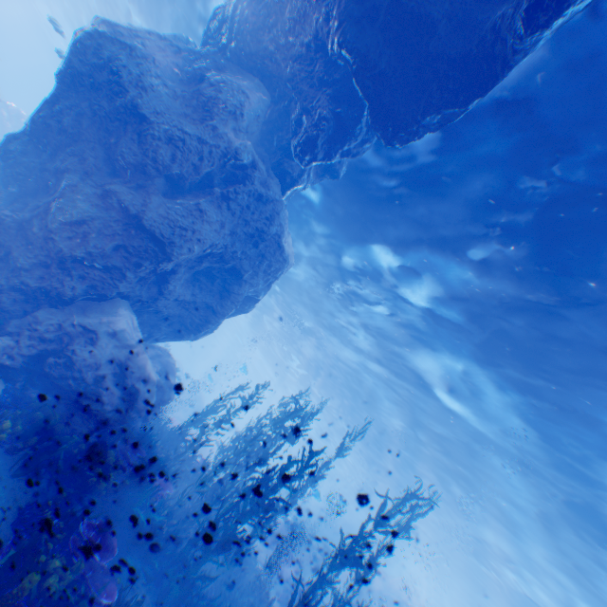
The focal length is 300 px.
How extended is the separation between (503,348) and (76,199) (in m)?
14.2

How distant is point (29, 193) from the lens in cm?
908

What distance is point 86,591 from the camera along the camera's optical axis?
5.82 m

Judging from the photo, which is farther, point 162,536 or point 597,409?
point 597,409

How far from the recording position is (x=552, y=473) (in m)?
12.2

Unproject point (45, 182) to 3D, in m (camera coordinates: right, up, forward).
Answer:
(-7.59, 3.55, 8.91)

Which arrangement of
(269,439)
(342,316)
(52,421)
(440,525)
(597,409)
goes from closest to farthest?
1. (52,421)
2. (597,409)
3. (269,439)
4. (342,316)
5. (440,525)

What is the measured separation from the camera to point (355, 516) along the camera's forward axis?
5816 cm

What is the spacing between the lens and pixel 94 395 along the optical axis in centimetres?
798

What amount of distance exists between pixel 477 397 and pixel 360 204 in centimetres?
985

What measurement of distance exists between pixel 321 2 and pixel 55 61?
233ft

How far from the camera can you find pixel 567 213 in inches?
290

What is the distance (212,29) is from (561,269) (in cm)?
1306

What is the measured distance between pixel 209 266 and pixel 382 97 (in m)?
7.68

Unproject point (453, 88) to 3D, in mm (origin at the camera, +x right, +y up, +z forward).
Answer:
(3341, 4775, 6746)

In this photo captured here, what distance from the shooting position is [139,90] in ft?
27.9

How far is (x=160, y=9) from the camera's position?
16953mm

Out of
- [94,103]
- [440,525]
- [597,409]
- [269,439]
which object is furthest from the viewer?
[440,525]

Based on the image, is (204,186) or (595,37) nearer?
(595,37)

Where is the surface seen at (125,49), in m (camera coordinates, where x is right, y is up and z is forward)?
(-5.00, 7.13, 8.53)

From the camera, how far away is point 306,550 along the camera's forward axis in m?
30.0

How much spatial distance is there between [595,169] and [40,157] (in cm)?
1453

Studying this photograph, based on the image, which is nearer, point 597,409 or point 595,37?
point 595,37
